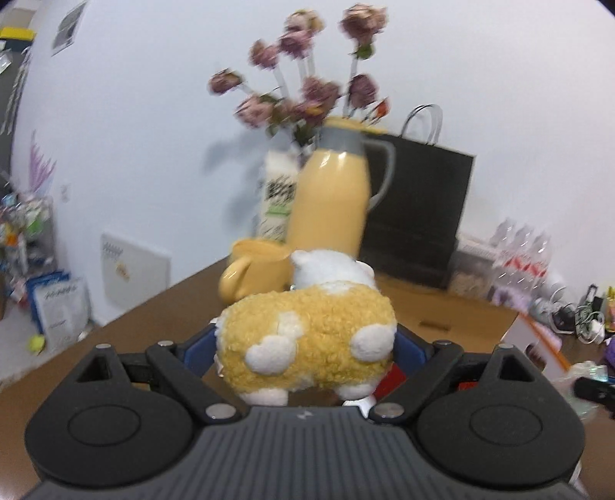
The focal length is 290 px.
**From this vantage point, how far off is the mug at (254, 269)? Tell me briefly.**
About 42.2 centimetres.

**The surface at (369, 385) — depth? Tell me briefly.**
About 12.9 centimetres.

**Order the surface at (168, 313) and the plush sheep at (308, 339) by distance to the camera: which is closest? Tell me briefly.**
Looks like the plush sheep at (308, 339).

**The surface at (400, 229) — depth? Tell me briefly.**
About 60.2 centimetres.

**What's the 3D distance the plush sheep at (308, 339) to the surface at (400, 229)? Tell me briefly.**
Straight line: 53.0 centimetres.

